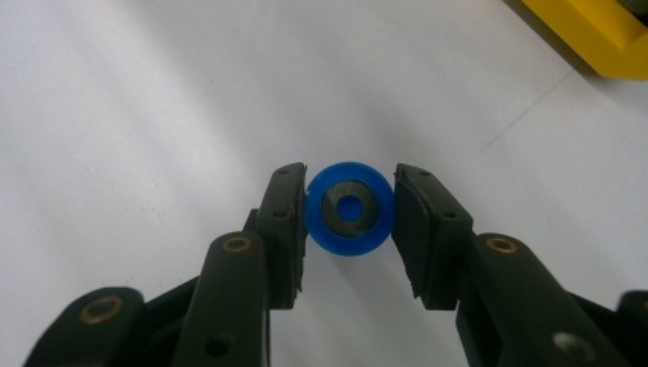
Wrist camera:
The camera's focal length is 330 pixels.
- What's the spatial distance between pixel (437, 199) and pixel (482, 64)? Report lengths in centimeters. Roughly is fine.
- 11 cm
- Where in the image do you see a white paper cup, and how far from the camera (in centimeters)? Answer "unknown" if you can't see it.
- unknown
